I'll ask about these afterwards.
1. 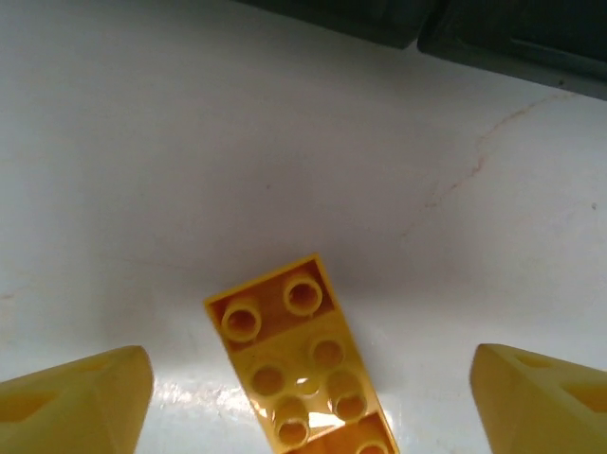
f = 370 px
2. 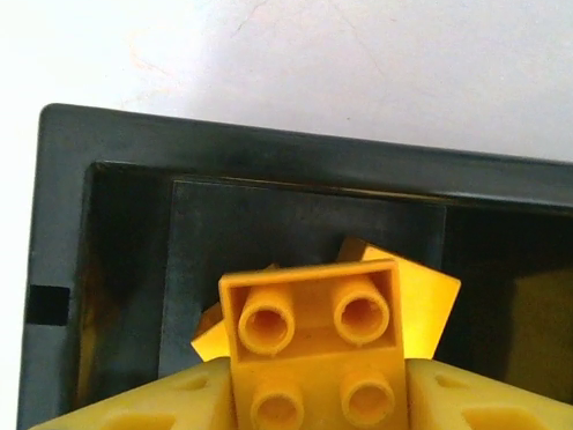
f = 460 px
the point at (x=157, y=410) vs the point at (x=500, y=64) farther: the point at (x=500, y=64)
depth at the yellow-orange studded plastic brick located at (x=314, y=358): 8.2 centimetres
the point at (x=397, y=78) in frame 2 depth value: 16.2 centimetres
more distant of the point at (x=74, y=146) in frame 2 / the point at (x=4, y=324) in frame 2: the point at (x=4, y=324) in frame 2
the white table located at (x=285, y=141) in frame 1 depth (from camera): 10.9 centimetres
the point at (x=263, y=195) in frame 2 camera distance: 15.9 centimetres
